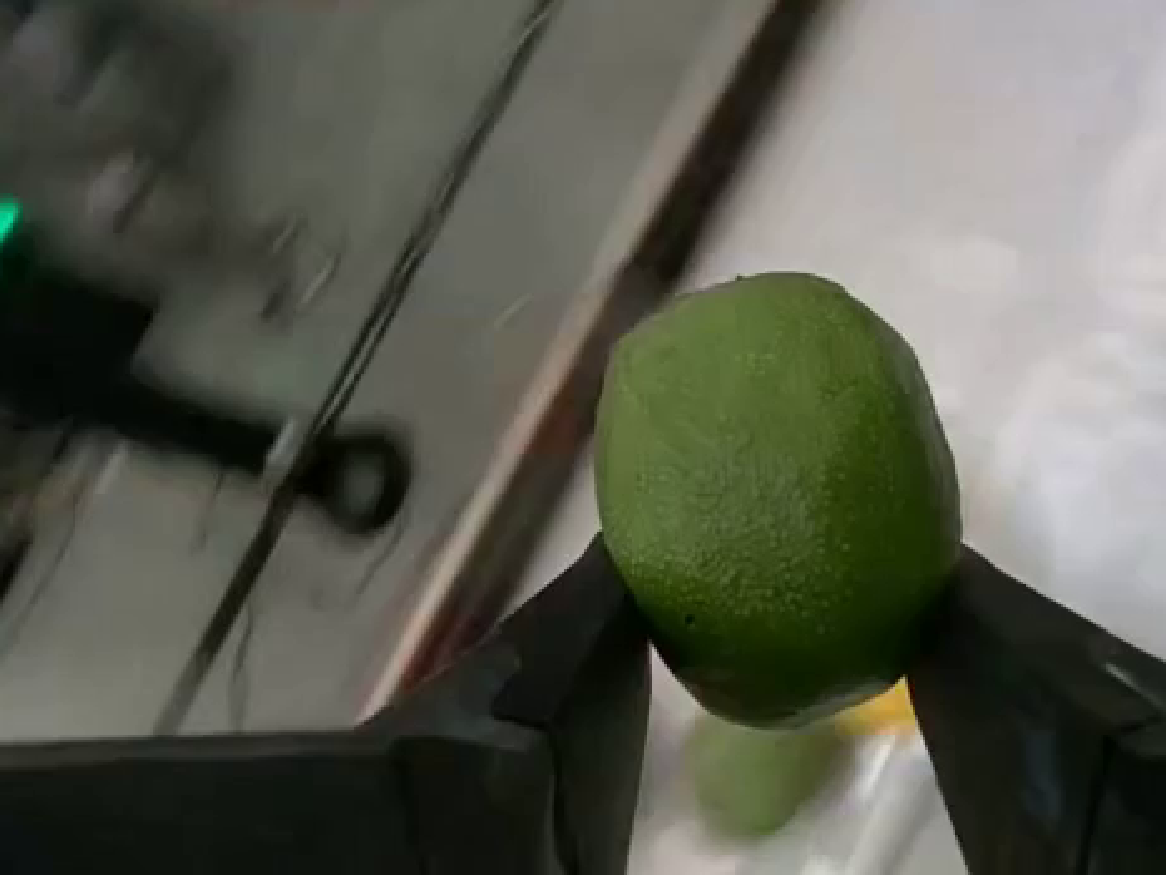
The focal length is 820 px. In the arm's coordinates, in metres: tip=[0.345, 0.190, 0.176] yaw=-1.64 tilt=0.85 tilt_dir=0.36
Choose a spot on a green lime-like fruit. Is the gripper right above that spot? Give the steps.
Green lime-like fruit: pixel (776, 497)
Where the gripper would land: (777, 573)
Error right in the picture ~ 0.009 m
Error up in the picture ~ 0.003 m
Picture right, in the arm's axes = (cos(yaw), sin(yaw)) = (cos(-1.64), sin(-1.64)) = (-0.069, -0.998)
Picture up, in the arm's axes = (-sin(yaw), cos(yaw)) = (0.998, -0.069)
Move = error right * picture right + error up * picture up = 0.009 * (-0.069, -0.998) + 0.003 * (0.998, -0.069) = (0.002, -0.009) m
Target = tip + move = (0.345, 0.190) + (0.002, -0.009) = (0.347, 0.181) m
Distance to move = sqrt(0.002**2 + (-0.009)**2) = 0.009 m
Lined up (within 0.02 m)? 0.009 < 0.02, so yes
